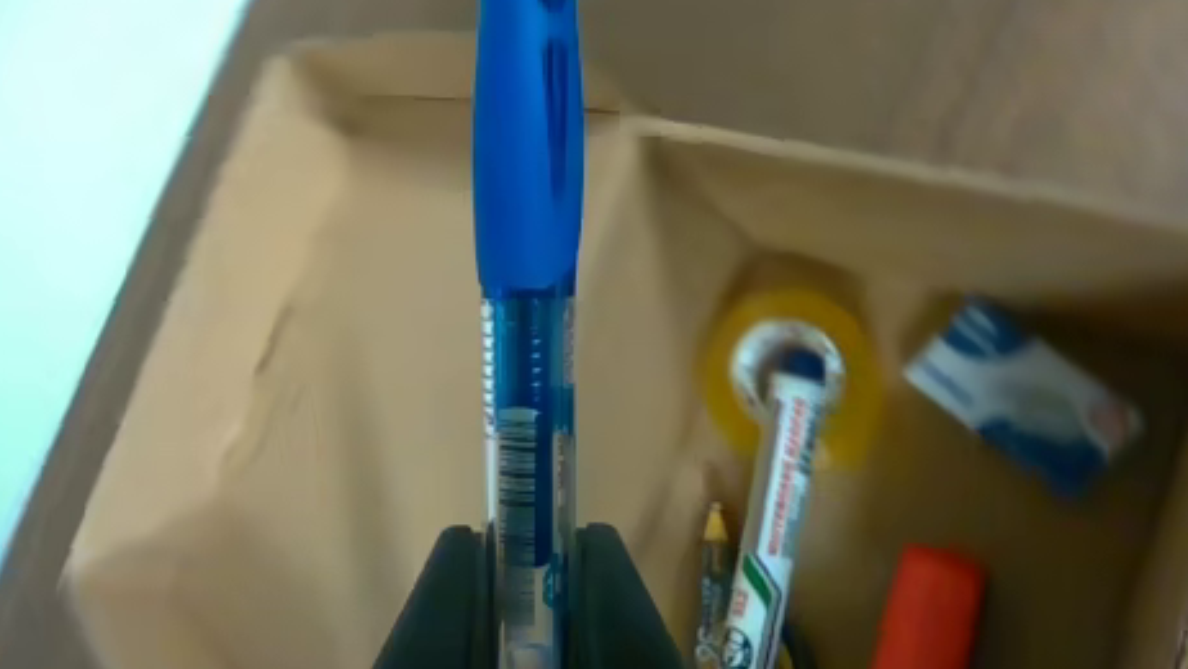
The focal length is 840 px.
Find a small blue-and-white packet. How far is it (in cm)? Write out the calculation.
Location: (1024, 397)
Edge pixels: (991, 444), (1059, 353)
Size in the image = sqrt((1059 - 991)**2 + (444 - 353)**2) = 114 px
Physical size ~ 3.0 cm
Depth = focal length * physical size / size in the image = 840 * 3.0 / 114 = 22.1 cm
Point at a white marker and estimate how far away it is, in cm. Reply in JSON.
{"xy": [770, 526], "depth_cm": 23.3}
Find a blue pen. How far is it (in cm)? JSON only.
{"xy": [531, 114], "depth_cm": 8.1}
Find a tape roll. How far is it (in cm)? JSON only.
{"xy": [731, 340], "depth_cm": 26.8}
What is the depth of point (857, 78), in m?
0.288
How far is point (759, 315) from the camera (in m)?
0.267
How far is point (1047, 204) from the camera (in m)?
0.160
